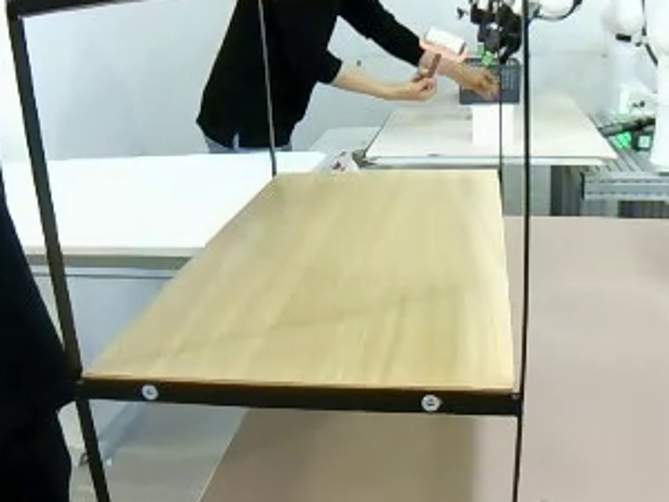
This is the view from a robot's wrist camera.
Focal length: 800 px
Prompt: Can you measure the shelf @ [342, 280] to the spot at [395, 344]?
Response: Looks like 3.5in.

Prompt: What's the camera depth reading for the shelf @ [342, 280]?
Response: 17.8in from the camera.

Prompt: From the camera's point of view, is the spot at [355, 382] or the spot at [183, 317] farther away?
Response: That's the spot at [183, 317].

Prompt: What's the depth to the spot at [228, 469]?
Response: It's roughly 21.9in from the lens.

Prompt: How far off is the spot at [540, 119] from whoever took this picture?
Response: It's about 83.5in away.

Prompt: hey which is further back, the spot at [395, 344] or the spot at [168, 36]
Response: The spot at [168, 36] is further away.

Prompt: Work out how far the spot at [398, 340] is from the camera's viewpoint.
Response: I'd say 14.8in.

